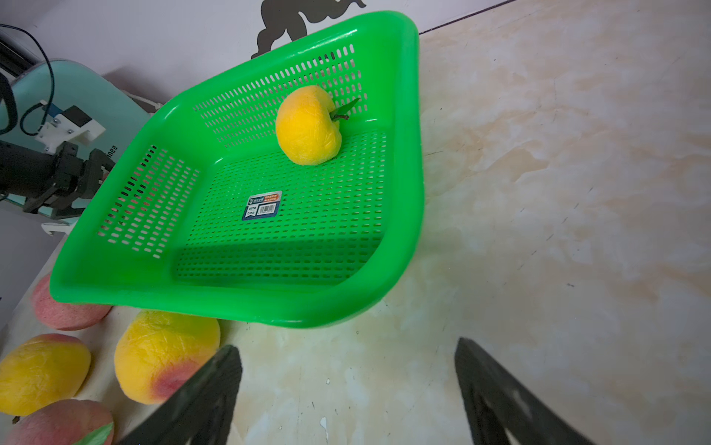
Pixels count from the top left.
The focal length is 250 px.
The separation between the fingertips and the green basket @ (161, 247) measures thirty-four centimetres.
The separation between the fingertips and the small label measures twenty-five centimetres.
